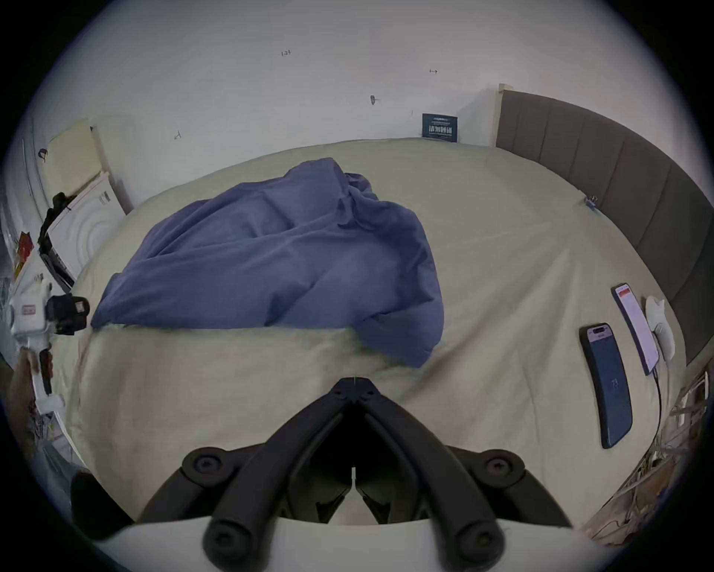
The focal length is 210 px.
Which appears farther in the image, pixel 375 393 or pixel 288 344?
pixel 288 344

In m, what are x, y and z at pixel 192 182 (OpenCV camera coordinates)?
(-0.824, -0.519, 0.758)

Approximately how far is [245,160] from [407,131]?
774mm

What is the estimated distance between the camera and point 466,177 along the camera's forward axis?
392 mm

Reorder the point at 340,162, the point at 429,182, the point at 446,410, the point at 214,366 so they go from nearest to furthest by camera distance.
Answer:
1. the point at 446,410
2. the point at 214,366
3. the point at 429,182
4. the point at 340,162

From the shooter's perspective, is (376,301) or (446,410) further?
(376,301)

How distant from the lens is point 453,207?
304mm

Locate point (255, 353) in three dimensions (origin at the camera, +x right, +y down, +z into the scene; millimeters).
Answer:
(-92, 61, 172)

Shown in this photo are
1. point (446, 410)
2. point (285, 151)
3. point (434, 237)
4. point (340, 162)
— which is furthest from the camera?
point (285, 151)

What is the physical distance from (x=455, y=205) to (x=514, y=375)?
27.0cm

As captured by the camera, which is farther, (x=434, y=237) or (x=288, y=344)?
(x=434, y=237)

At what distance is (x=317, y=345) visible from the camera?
174mm

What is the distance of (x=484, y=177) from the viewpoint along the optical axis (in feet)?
1.283

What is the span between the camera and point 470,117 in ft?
2.275

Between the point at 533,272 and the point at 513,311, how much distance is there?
8.0 centimetres

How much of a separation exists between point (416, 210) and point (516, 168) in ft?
1.558

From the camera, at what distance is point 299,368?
16.1 centimetres

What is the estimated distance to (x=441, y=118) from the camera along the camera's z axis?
71.7cm

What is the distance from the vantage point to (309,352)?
0.170m

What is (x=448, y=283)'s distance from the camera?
20.7cm

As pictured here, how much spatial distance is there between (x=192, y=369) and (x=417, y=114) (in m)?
1.104

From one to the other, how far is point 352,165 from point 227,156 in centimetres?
76.8

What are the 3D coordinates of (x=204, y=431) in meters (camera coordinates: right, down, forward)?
(-0.132, 0.125, 0.122)
